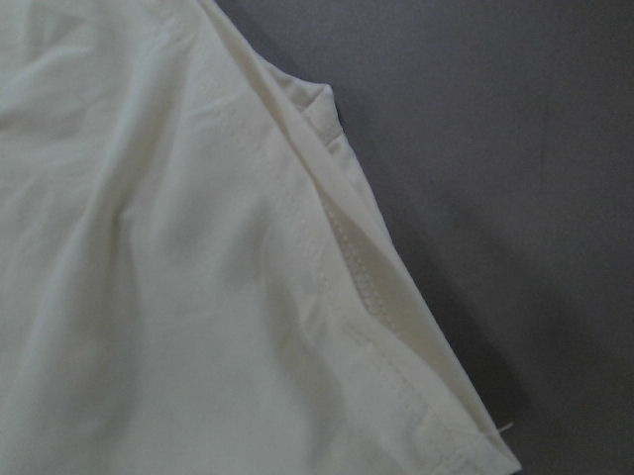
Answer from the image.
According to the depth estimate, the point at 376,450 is 166 mm from the camera.
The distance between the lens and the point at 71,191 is 202 mm.
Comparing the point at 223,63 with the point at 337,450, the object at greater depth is the point at 223,63.
